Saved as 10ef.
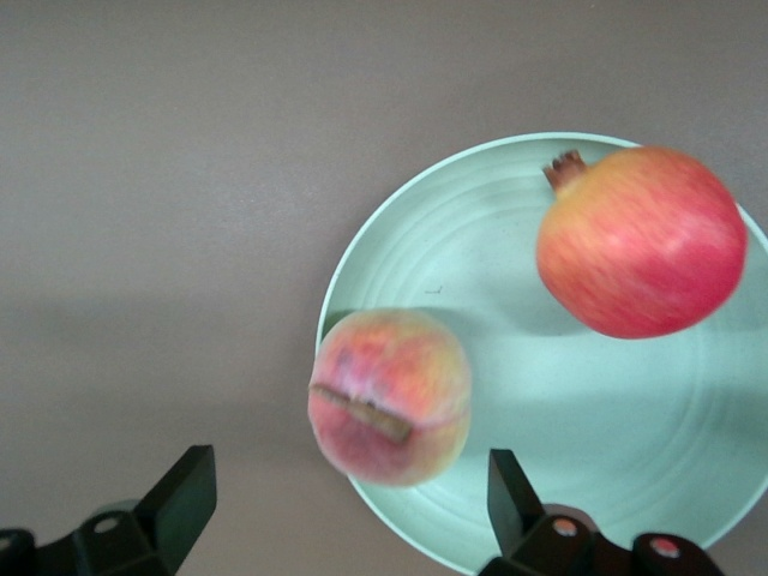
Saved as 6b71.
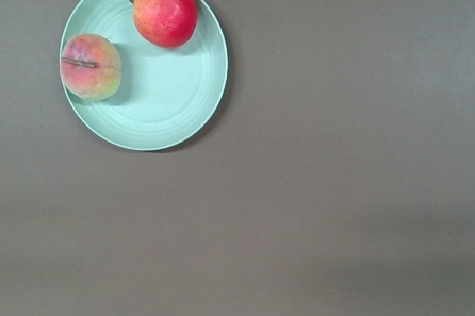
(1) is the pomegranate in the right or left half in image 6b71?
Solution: left
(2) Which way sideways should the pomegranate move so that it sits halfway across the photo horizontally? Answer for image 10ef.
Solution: left
